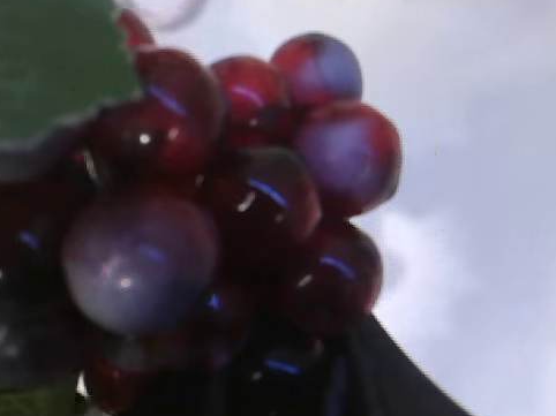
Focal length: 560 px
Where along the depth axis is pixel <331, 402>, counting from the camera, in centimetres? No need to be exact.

10 cm

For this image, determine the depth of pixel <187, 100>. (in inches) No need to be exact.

4 in

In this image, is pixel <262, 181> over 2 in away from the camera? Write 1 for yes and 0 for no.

1

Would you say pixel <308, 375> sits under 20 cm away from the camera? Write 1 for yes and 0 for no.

1

